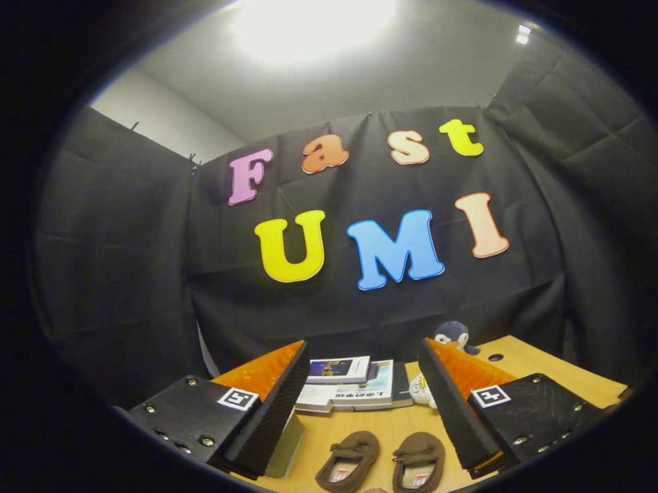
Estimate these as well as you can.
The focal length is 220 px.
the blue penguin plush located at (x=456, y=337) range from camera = 49.1 cm
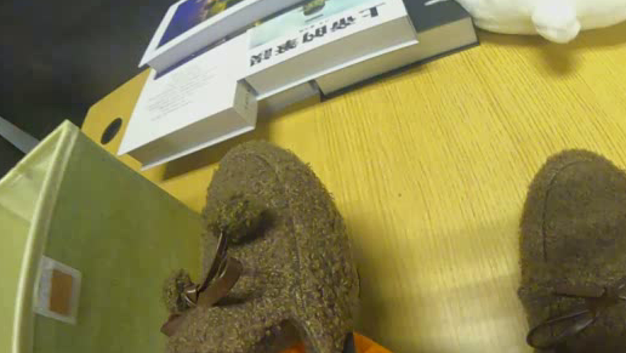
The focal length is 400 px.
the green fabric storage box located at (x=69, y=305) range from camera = 19.7 cm
